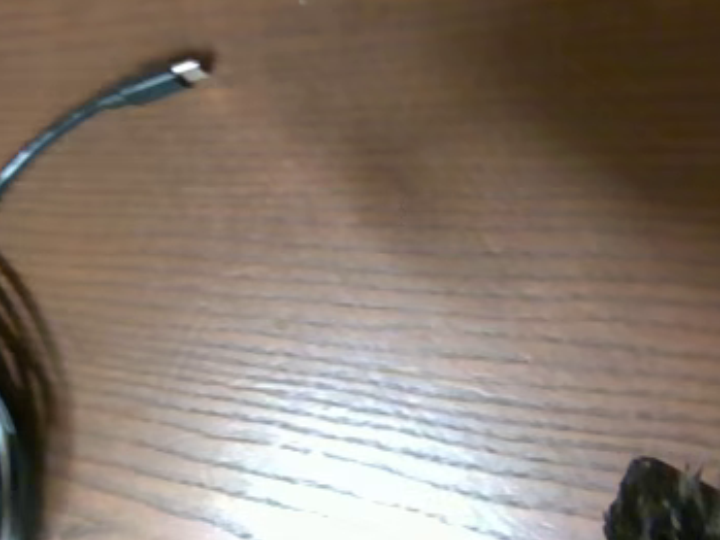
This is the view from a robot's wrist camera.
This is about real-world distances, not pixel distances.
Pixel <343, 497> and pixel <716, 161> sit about 12 cm from each other.
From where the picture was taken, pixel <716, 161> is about 16 cm away.
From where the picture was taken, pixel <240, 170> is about 19 cm away.
